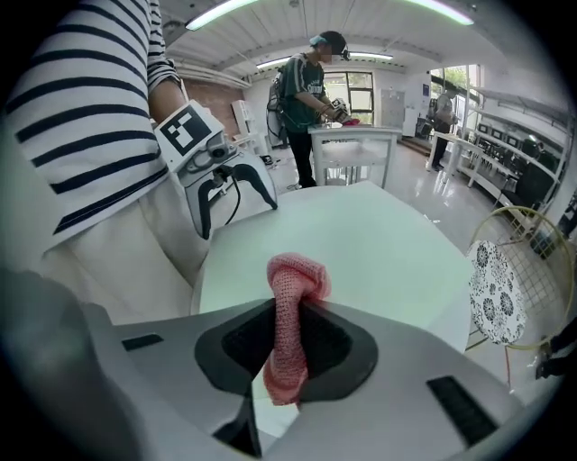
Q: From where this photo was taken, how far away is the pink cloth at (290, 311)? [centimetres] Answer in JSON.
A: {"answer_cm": 9.2}
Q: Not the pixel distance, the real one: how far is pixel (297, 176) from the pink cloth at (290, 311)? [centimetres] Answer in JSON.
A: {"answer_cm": 230.8}
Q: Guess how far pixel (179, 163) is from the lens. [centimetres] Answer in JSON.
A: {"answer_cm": 13.5}
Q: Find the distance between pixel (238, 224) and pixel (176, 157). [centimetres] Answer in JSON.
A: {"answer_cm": 13.3}
